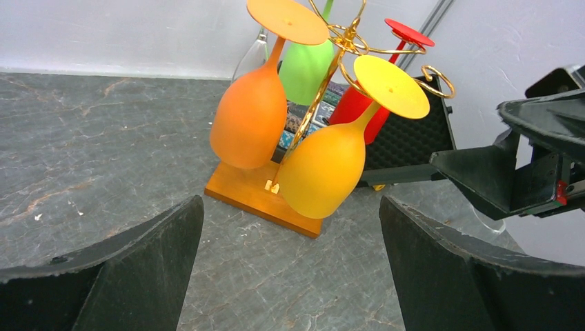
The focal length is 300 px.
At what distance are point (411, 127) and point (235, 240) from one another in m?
0.42

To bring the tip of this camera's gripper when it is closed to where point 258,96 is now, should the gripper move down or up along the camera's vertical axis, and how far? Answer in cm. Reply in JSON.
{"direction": "up", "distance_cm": 8.9}

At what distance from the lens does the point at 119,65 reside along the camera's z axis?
0.63 meters

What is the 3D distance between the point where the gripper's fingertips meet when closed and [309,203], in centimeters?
17.9

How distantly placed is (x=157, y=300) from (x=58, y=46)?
2.234ft

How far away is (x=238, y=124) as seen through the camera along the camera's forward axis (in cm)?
31.1

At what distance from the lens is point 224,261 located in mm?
452

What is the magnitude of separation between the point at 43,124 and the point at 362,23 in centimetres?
75.3

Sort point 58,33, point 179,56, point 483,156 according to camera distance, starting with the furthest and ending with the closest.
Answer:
point 179,56
point 58,33
point 483,156

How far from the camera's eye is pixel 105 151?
50.2 cm

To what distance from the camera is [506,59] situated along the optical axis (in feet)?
2.42

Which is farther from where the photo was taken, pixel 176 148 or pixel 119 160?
pixel 176 148

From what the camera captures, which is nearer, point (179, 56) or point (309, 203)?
point (309, 203)

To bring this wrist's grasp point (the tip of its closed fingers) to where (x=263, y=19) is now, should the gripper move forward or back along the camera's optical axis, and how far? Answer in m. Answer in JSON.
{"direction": "forward", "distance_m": 0.091}

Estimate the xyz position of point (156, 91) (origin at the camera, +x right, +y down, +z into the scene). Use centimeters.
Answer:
(-30.1, -16.0, 63.3)

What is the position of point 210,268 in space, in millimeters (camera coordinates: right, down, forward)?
(-129, 151, 439)

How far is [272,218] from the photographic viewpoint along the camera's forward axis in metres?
0.52

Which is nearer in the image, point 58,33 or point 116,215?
point 116,215

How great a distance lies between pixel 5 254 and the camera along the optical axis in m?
0.37

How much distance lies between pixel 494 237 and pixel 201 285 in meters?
0.67

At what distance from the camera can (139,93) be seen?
2.009 ft

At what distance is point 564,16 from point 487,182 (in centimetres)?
66.0

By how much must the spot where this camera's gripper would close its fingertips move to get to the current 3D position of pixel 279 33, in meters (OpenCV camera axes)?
(-0.012, -0.124, 0.086)

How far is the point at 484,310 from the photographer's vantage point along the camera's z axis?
0.07m

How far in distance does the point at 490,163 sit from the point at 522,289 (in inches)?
9.59

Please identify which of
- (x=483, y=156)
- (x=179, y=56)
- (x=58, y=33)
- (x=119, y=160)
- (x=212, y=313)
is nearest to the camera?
(x=483, y=156)

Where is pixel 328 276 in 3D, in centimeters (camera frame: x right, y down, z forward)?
(5.2, 18.3, 49.6)
